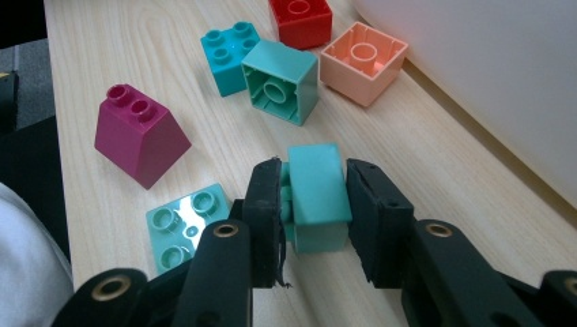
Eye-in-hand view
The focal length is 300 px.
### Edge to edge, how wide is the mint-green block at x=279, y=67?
40 millimeters

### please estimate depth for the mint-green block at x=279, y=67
134 millimeters

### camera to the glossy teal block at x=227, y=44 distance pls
164 millimeters

